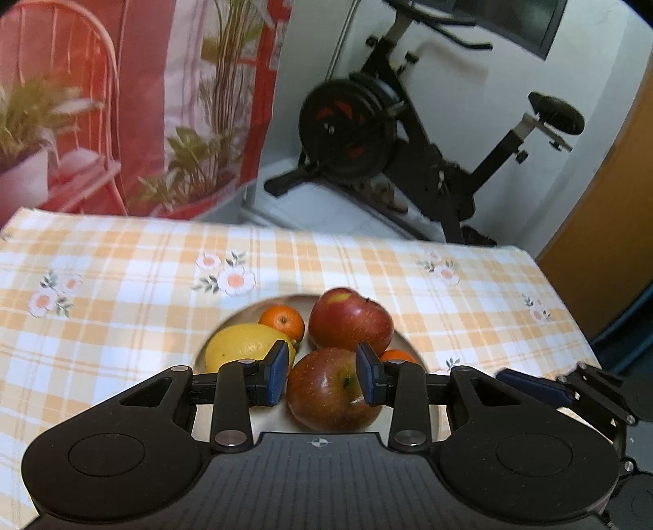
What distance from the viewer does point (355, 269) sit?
35.3cm

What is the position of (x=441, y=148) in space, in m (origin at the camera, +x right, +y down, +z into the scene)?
(0.548, -0.573, 1.210)

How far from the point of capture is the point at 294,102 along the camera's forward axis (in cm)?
125.7

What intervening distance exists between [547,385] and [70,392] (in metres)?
0.349

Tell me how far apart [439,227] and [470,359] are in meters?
1.216

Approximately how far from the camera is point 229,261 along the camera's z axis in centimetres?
31.4

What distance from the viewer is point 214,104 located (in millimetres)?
598

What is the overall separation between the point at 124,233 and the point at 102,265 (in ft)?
0.181

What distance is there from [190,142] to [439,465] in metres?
0.728

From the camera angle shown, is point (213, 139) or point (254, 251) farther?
point (213, 139)

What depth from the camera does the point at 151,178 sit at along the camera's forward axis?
0.563m

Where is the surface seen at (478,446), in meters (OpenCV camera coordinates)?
(0.035, 0.037, 0.052)

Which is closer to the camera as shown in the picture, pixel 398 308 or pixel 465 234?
pixel 398 308

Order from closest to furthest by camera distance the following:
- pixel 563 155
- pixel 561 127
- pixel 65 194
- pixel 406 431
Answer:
1. pixel 406 431
2. pixel 65 194
3. pixel 561 127
4. pixel 563 155

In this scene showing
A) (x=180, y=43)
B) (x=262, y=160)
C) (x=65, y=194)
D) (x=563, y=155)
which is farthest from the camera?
(x=262, y=160)

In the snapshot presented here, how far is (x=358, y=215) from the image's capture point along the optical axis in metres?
1.323

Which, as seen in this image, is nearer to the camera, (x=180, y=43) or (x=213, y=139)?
(x=180, y=43)

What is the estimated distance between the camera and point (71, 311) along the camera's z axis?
0.219m

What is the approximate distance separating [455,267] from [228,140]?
634mm

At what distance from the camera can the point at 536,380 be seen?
15.1 centimetres

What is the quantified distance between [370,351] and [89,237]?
33.9 centimetres

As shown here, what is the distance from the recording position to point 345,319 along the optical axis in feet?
0.737

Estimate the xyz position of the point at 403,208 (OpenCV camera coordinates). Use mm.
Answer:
(397, -321, 1389)
